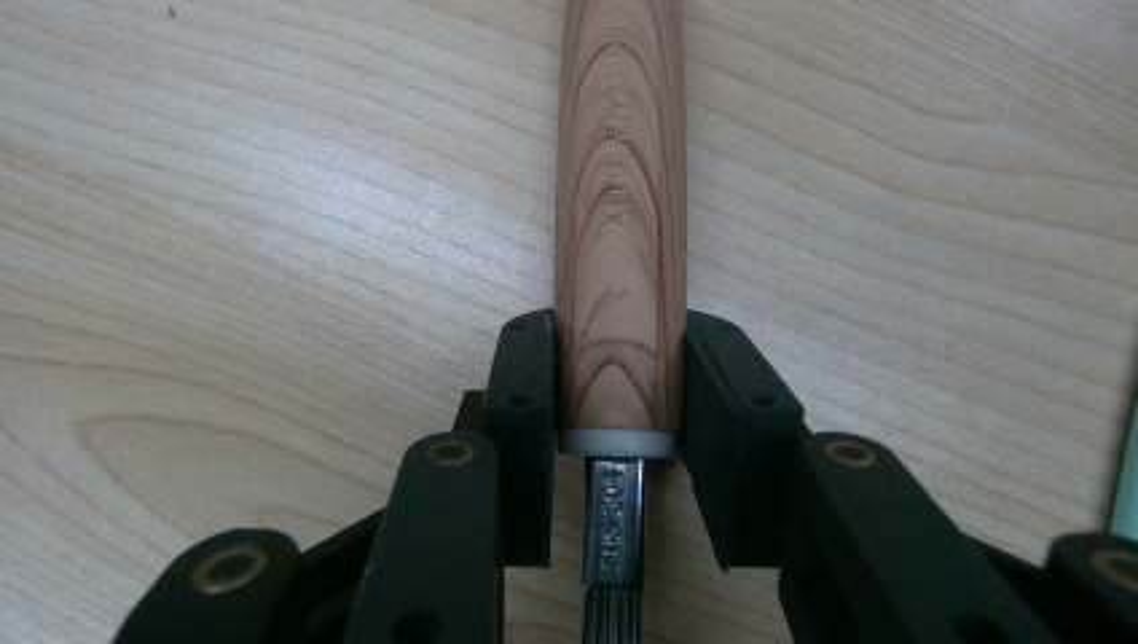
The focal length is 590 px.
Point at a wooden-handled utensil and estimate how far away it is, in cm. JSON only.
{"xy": [618, 202], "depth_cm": 8.6}
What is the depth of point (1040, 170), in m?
0.12
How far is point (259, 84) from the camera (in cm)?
12.1
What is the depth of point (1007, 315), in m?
0.11
